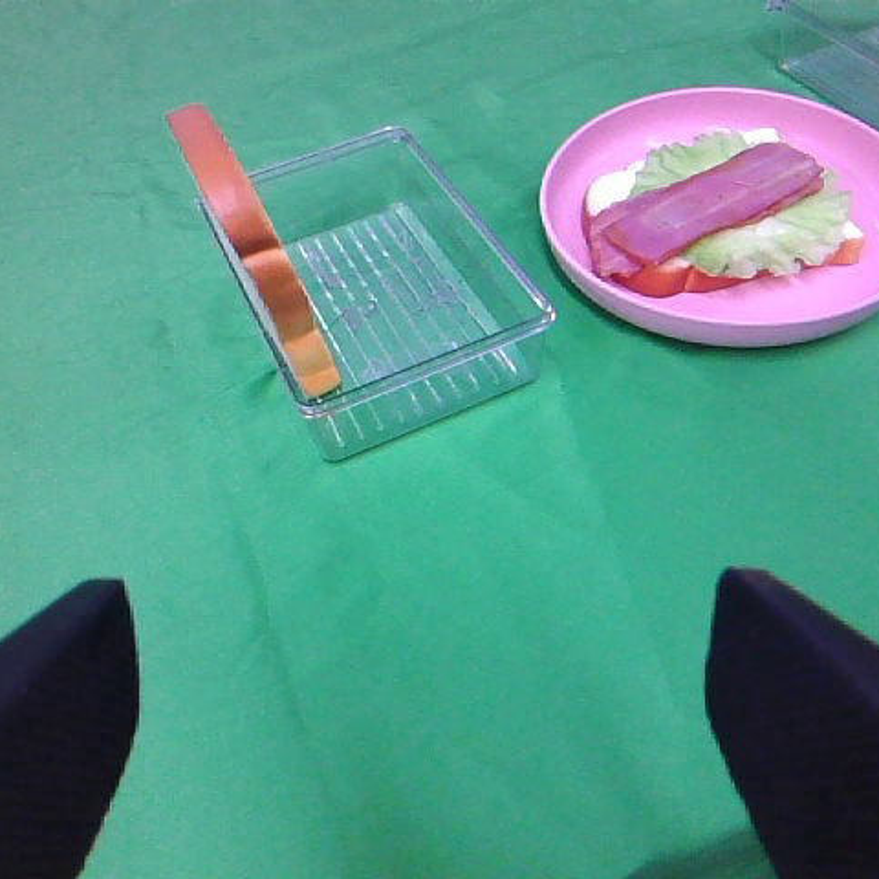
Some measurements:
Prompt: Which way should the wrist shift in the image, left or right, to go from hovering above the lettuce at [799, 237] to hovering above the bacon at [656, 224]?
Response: Left.

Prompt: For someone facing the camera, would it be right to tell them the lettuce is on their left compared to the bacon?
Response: Yes.

